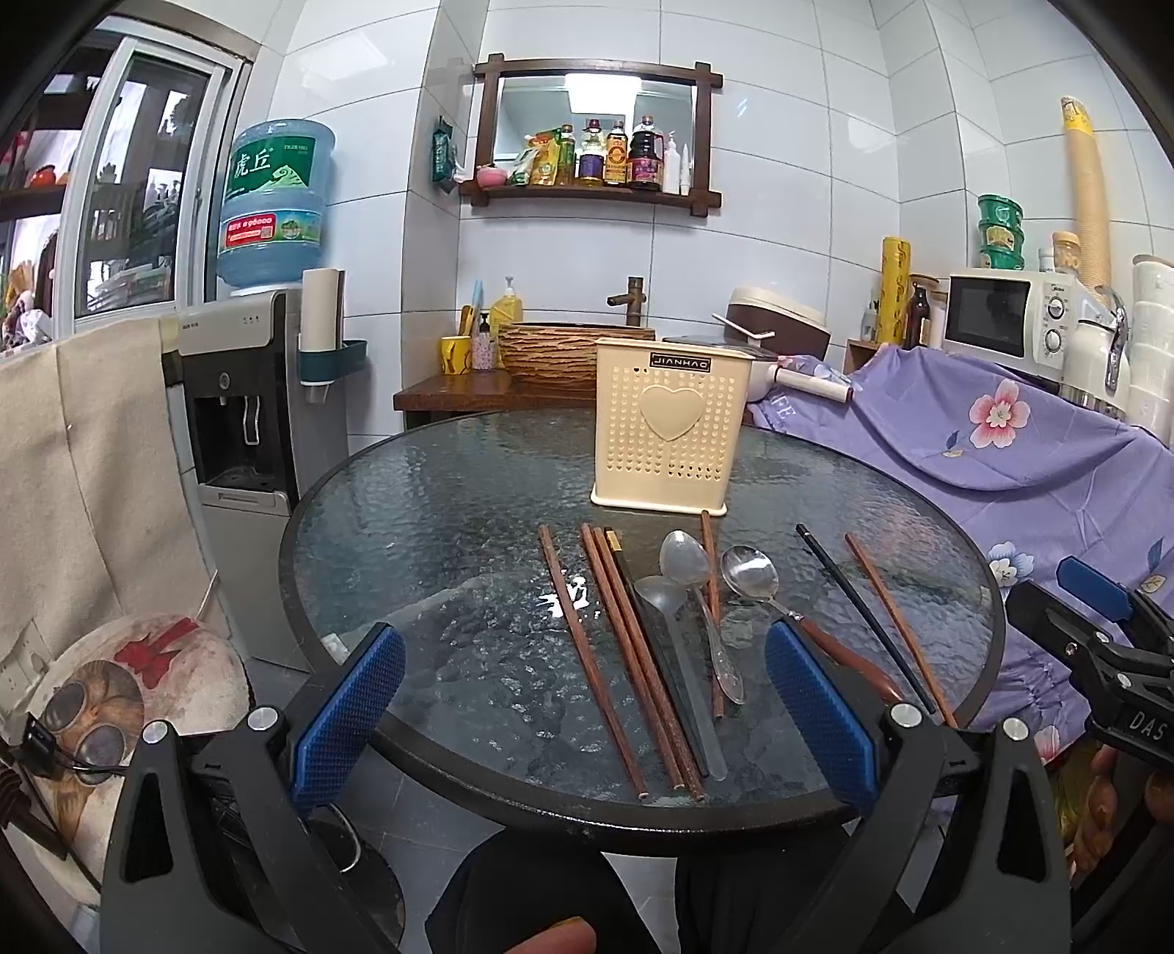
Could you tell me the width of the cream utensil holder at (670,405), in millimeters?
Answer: About 129 mm.
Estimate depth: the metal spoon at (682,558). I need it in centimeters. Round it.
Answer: The camera is 32 cm from the metal spoon at (682,558).
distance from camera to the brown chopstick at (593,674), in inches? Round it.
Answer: Looks like 9 in.
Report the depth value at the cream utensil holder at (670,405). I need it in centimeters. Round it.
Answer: Estimated at 39 cm.
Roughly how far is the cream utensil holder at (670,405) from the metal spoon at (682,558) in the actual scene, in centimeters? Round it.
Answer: About 14 cm apart.
